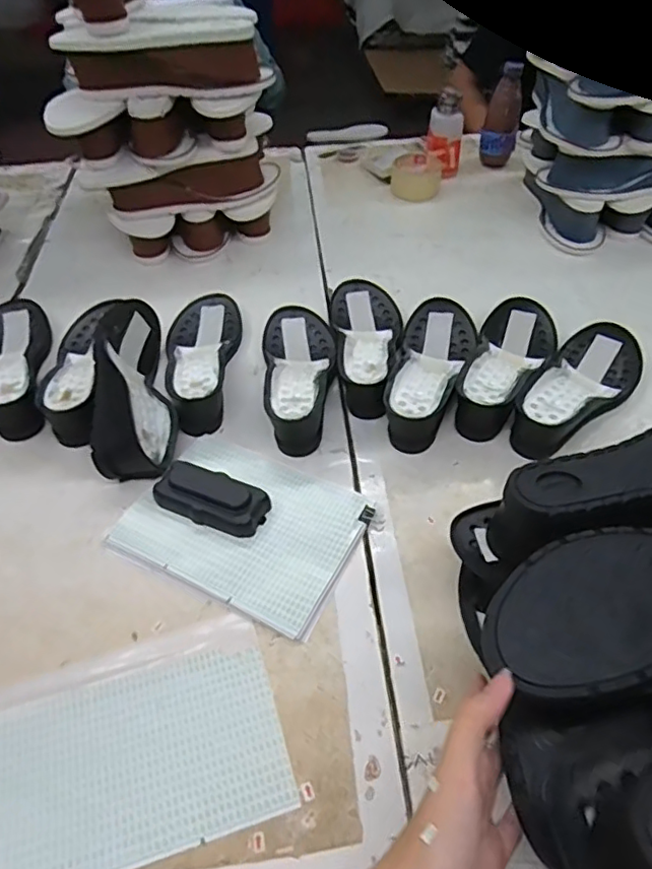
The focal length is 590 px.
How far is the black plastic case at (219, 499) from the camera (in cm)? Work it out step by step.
Edges: (160, 479), (263, 524)
True size ≈ 10.8 cm
Apparent size = √((263 - 160)² + (524 - 479)²) = 112 px
Depth = focal length · true size / apparent size = 590 · 10.8 / 112 = 56.9 cm
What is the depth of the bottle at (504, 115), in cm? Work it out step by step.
Edges: (513, 62), (491, 168)
True size ≈ 19.5 cm
Apparent size = √((513 - 491)² + (168 - 62)²) = 108 px
Depth = focal length · true size / apparent size = 590 · 19.5 / 108 = 106.5 cm
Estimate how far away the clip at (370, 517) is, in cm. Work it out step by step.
Edges: (360, 512), (384, 525)
True size ≈ 2.6 cm
Apparent size = √((384 - 360)² + (525 - 512)²) = 27 px
Depth = focal length · true size / apparent size = 590 · 2.6 / 27 = 56.8 cm
